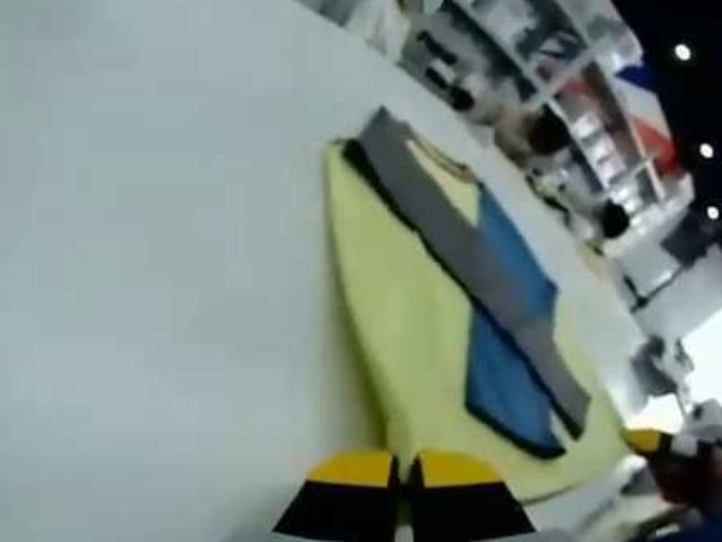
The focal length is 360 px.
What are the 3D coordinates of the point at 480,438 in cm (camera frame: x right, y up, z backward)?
(6.2, -8.8, -16.6)

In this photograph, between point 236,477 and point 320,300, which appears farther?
point 320,300

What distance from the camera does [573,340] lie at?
38.8 centimetres

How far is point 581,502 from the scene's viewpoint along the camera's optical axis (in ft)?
0.61

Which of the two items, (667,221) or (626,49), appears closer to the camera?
(626,49)

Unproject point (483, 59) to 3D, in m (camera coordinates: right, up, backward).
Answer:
(1.018, 1.867, -2.598)

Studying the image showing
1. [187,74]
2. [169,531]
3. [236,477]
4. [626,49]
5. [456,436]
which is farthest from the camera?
[626,49]

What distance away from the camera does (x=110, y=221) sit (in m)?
0.12

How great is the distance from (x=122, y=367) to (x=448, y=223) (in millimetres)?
297

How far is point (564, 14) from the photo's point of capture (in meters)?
1.75

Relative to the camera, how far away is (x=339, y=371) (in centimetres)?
14.5

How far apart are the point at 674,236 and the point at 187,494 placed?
8.479 feet

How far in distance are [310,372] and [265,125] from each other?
18.6cm

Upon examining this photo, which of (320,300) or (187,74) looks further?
(187,74)

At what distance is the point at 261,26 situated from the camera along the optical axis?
0.43 meters

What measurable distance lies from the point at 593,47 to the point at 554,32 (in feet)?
2.09

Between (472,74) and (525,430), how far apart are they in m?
2.92

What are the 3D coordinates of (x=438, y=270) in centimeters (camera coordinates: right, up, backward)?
(5.7, 0.1, -26.1)

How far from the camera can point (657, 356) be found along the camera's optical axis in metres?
0.66

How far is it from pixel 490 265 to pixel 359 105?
26.3 cm

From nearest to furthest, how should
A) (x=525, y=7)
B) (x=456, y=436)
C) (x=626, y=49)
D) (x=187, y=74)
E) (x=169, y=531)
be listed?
(x=169, y=531) < (x=456, y=436) < (x=187, y=74) < (x=626, y=49) < (x=525, y=7)

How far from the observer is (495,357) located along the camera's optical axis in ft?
0.75

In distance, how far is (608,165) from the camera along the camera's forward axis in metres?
2.85
